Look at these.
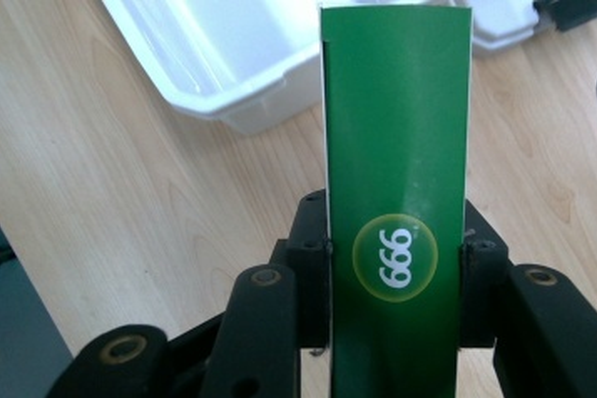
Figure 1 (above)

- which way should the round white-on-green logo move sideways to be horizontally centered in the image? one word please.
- left
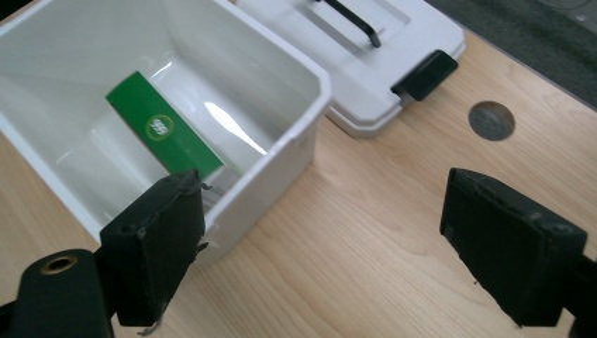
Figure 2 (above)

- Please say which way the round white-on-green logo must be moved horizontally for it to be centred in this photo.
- right
